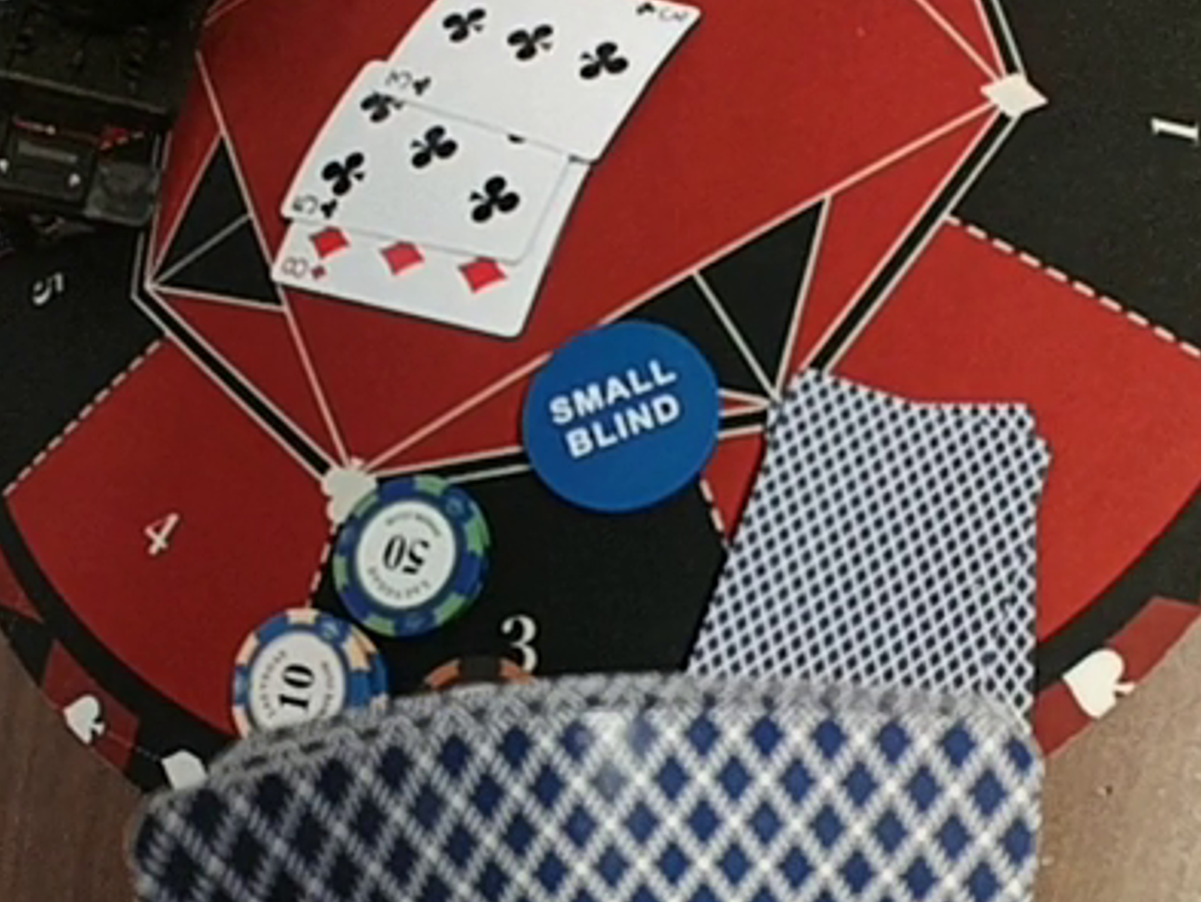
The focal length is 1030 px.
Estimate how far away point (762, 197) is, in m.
0.257
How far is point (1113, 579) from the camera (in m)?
0.211
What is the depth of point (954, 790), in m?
0.064
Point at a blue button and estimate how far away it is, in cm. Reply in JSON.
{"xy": [618, 417], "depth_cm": 24.5}
